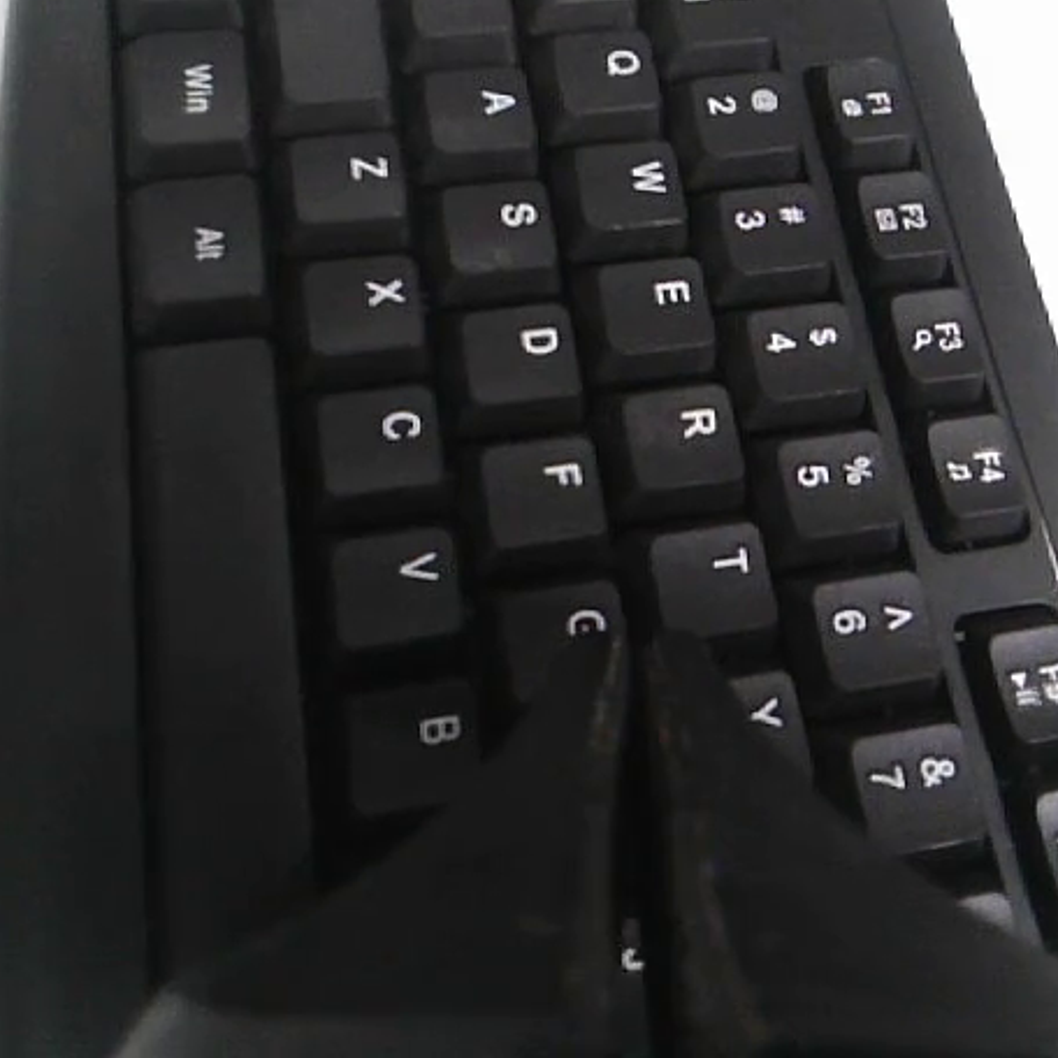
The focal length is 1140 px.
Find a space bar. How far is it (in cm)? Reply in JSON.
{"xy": [221, 687], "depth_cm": 13.1}
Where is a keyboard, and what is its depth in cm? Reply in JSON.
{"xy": [474, 305], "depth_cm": 15.2}
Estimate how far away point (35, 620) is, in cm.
13.5
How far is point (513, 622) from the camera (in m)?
0.136
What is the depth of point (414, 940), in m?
0.060
